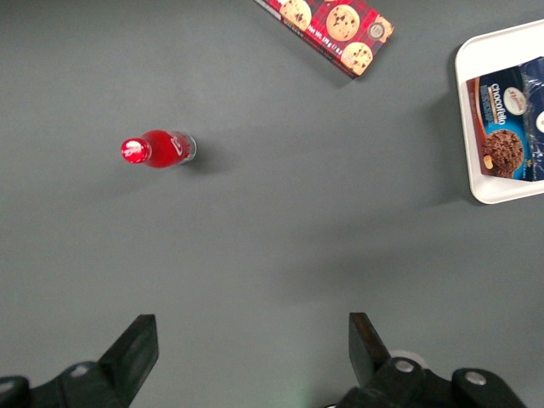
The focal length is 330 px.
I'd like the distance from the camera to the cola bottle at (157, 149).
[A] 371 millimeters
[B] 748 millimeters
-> A
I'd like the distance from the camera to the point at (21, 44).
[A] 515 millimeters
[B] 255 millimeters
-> A
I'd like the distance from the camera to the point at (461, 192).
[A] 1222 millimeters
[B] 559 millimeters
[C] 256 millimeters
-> B
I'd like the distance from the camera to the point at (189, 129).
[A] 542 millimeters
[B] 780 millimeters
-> A
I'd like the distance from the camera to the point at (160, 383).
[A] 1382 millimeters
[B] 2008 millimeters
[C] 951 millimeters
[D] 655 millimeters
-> D
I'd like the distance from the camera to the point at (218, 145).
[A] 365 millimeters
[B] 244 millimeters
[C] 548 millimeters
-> C
